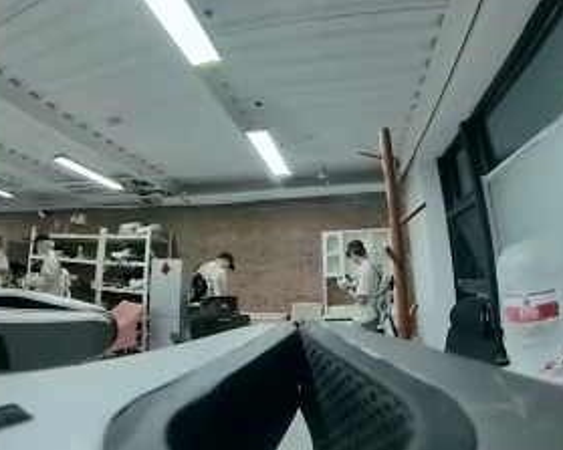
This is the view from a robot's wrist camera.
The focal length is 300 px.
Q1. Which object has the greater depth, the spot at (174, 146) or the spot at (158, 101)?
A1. The more distant is the spot at (174, 146).

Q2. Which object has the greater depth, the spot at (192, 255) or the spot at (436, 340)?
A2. The more distant is the spot at (192, 255).

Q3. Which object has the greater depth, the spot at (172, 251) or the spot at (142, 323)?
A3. The more distant is the spot at (172, 251).

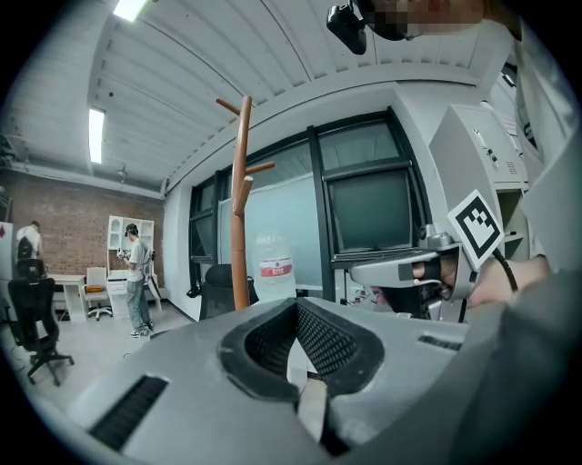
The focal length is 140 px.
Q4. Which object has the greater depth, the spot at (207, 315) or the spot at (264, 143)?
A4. The more distant is the spot at (264, 143).

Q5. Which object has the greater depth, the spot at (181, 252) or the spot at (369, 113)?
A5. The more distant is the spot at (181, 252).

